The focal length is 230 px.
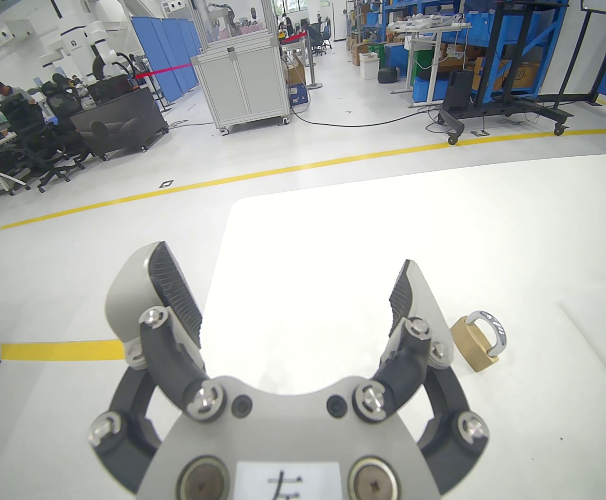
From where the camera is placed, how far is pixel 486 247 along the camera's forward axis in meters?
0.30

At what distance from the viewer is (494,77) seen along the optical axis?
2.03 m

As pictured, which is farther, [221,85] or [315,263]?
[221,85]

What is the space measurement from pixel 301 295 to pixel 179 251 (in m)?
1.46

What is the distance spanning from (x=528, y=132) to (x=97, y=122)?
4894mm

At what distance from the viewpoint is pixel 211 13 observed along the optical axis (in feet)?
7.49

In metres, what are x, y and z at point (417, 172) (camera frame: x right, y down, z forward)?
(0.923, -0.587, 1.675)

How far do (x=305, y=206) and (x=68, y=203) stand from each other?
3.32 m

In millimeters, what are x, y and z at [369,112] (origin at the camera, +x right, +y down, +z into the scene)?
(933, -1703, 2746)

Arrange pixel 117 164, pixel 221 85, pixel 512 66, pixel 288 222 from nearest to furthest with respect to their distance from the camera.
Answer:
pixel 288 222 → pixel 512 66 → pixel 221 85 → pixel 117 164

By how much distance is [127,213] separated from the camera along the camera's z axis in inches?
79.38

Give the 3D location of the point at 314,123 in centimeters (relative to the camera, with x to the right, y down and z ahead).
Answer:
(24.4, -158.0, 279.0)

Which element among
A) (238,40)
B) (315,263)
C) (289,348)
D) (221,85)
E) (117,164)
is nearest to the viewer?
(289,348)

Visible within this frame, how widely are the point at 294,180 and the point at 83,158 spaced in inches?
143.43

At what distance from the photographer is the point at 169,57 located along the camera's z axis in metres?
5.68

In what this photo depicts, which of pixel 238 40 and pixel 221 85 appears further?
pixel 221 85

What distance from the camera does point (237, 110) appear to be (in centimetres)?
283.2

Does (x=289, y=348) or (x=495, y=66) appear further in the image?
(x=495, y=66)

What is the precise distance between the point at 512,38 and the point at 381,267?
311.9cm

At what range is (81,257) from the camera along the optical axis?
5.498 feet

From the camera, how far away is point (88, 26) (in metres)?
2.40

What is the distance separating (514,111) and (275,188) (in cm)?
226.7

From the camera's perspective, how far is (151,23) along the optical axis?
505.5 centimetres
